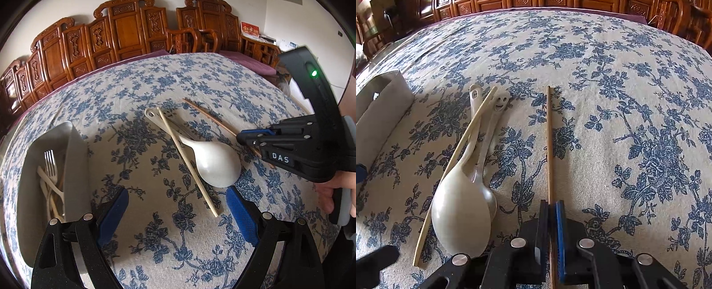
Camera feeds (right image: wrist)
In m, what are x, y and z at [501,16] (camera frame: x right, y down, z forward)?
(-0.106, -0.378, 0.454)

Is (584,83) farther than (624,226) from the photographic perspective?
Yes

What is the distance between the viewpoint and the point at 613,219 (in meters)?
0.116

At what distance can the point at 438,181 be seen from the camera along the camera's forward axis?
0.152 metres

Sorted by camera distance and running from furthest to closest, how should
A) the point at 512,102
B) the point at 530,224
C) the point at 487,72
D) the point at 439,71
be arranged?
the point at 439,71 → the point at 487,72 → the point at 512,102 → the point at 530,224

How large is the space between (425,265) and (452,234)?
54mm

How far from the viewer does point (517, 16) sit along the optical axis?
0.432 meters

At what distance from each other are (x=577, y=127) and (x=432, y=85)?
0.758ft

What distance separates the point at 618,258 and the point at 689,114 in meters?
0.202

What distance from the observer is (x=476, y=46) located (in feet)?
1.054

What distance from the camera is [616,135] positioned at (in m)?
0.159

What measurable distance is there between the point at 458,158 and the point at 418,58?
361 millimetres

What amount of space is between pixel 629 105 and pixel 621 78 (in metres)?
0.053

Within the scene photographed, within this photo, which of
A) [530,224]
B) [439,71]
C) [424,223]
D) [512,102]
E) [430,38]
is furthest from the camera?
[430,38]

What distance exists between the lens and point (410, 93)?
0.227 meters

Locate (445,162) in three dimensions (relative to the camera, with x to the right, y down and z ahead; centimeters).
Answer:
(-8.4, 1.6, 16.2)

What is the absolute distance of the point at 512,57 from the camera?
0.267 m

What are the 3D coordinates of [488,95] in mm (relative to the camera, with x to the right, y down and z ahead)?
(-49, -53, 194)

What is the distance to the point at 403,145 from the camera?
7.31 inches

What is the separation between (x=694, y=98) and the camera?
186 mm

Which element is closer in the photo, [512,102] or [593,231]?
[593,231]

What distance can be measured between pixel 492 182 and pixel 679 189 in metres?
0.157

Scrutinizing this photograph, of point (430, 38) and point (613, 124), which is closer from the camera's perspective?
point (613, 124)
